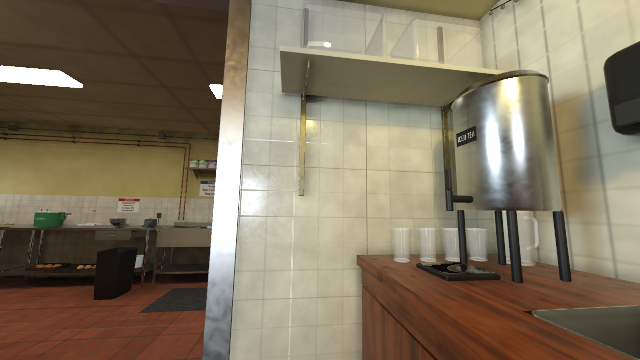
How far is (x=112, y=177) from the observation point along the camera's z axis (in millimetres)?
4352

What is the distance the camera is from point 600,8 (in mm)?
763

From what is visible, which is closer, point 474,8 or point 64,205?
point 474,8

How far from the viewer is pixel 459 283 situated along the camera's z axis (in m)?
0.626

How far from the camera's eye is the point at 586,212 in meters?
0.780

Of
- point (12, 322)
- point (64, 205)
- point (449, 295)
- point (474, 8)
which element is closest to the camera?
point (449, 295)

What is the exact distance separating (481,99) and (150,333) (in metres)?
3.218

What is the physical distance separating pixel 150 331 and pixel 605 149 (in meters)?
3.458

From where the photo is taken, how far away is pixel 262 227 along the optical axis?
96.7cm

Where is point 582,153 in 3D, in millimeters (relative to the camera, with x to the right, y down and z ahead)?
(905, -91, 796)

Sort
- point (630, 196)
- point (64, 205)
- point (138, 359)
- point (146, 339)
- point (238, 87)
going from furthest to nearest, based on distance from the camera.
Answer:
1. point (64, 205)
2. point (146, 339)
3. point (138, 359)
4. point (238, 87)
5. point (630, 196)

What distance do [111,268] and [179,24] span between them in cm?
322.2

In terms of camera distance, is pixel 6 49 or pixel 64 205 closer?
pixel 6 49

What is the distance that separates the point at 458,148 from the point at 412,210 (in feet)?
1.151

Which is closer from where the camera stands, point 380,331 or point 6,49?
point 380,331

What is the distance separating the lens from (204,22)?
189.5 cm

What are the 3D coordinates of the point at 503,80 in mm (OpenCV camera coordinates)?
(567, -307, 713)

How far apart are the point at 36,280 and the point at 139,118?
315.2cm

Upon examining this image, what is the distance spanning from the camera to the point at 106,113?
3.791m

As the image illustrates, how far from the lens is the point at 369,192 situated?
3.449 feet

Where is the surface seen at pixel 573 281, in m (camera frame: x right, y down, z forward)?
(0.729, 0.292, 0.664)

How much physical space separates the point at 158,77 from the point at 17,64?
4.613ft

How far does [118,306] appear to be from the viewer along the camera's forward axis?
2883 millimetres
